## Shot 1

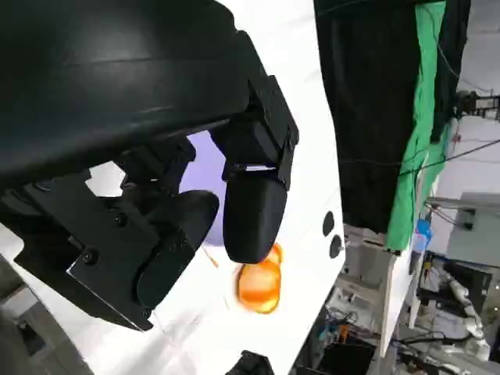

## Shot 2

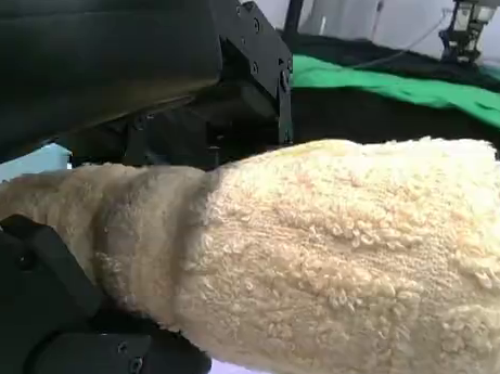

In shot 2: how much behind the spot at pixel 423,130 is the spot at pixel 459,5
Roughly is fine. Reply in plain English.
Close to 1 foot.

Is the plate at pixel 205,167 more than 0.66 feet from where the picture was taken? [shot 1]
Yes

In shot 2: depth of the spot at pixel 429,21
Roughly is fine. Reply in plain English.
Its depth is about 5 feet.

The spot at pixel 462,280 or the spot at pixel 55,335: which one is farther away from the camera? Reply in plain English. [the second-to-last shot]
That would be the spot at pixel 462,280.

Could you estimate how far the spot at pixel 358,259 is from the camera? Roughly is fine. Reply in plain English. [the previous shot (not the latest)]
Somewhere near 7 feet.

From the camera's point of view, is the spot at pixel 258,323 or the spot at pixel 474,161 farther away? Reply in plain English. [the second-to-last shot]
The spot at pixel 474,161.

